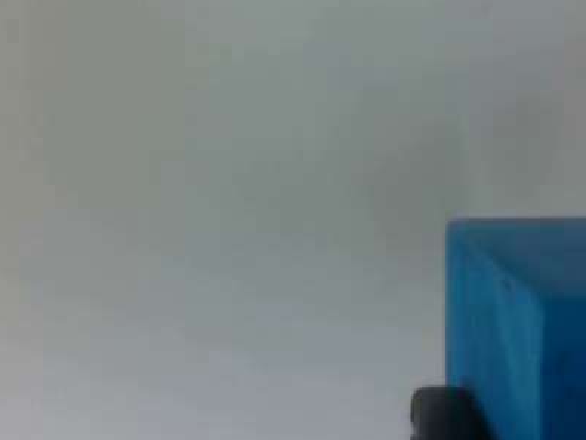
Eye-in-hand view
Distance of the spot at pixel [231, 101] from the lens? [centimetres]
From the lens, the spot at pixel [231, 101] is about 20.5 cm away.

Quick one: depth of the spot at pixel [443, 30]? [centimetres]
Judging by eye, the spot at pixel [443, 30] is 20.3 cm from the camera.

At what distance from the camera does the spot at pixel [349, 138] appear? [centimetres]
The distance between the camera and the spot at pixel [349, 138] comes out to 20.5 cm.

Estimate, in the real 3D scene, the distance from the spot at pixel [231, 101] to the spot at pixel [182, 304]. [centimetres]
A straight line from the spot at pixel [231, 101] to the spot at pixel [182, 304] would be 4.8 cm long.

